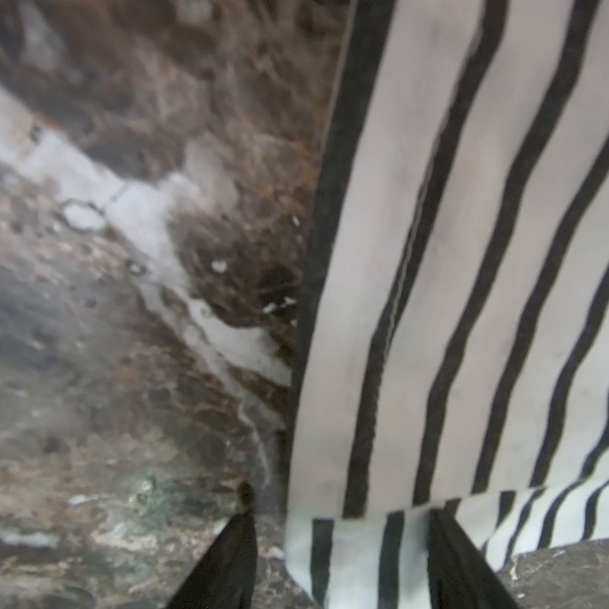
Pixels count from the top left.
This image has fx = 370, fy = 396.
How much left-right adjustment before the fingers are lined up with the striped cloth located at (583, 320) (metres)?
0.058 m to the right
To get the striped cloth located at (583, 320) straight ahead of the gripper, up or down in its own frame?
up
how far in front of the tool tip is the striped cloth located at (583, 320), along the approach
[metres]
0.018 m
